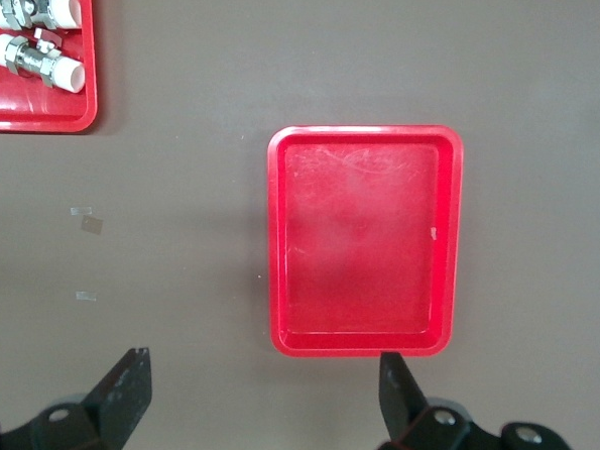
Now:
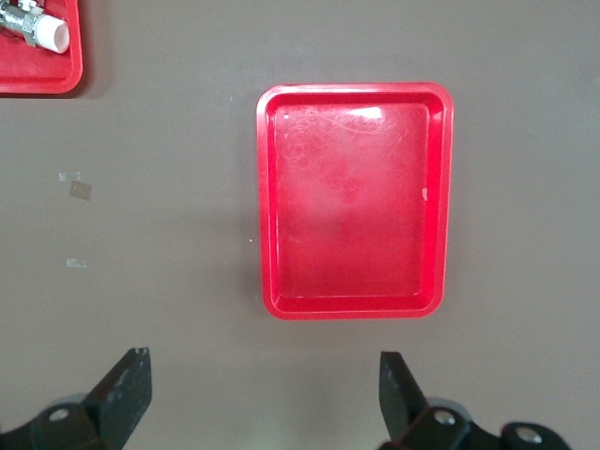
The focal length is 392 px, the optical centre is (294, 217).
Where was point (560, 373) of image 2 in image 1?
[569, 413]
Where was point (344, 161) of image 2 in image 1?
[353, 200]
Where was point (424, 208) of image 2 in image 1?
[432, 247]
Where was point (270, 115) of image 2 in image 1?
[281, 154]
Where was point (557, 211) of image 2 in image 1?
[565, 251]
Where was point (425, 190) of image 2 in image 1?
[433, 229]
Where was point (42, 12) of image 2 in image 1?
[60, 54]
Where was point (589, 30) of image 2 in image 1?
[597, 75]
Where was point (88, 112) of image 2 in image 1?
[101, 149]
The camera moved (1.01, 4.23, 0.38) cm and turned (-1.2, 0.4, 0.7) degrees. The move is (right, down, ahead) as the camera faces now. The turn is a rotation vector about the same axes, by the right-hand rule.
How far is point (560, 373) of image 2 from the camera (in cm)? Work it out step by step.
Same point in image 1: (569, 413)
Lens distortion: small
With the camera's turn undone = (569, 413) rotated by (1.2, -0.4, -0.7) degrees = (564, 399)
Parallax in y = 399 - 373 = 26 px
Pixels from centre = 399 - 217 = 182 px
Depth = (focal length * move down - pixels from centre * move ahead) / parallax = (392 * 4.23 - 182 * 0.38) / 26 = (1658.16 - 69.16) / 26 = 1589 / 26 = 61.1 cm
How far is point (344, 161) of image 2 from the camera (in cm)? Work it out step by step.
Same point in image 1: (353, 200)
Lens distortion: small
With the camera's turn undone = (353, 200) rotated by (1.2, -0.4, -0.7) degrees = (350, 191)
Parallax in y = 191 - 161 = 30 px
Pixels from centre = 191 - 217 = -26 px
Depth = (focal length * move down - pixels from centre * move ahead) / parallax = (392 * 4.23 - (-26) * 0.38) / 30 = (1658.16 - (-9.88)) / 30 = 1668.04 / 30 = 55.6 cm
